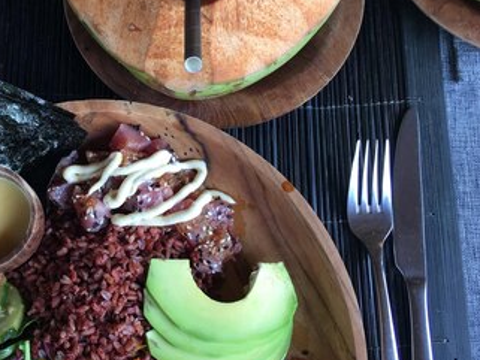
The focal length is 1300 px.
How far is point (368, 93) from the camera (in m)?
0.747
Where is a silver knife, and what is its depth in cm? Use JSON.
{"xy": [417, 293], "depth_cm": 71.1}
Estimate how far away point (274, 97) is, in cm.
71.3
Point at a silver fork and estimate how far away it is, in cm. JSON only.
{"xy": [374, 239], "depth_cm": 72.1}
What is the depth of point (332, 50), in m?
0.717
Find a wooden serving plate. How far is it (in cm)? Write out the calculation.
Location: (256, 94)
Opposite edges: (109, 85), (349, 53)
Apparent span = sqrt((349 - 109)^2 + (85 - 53)^2) = 242 px
True span: about 13.4 cm
Distance from the camera = focal length * true span / apparent span = 1300 * 13.4 / 242 = 72.0 cm
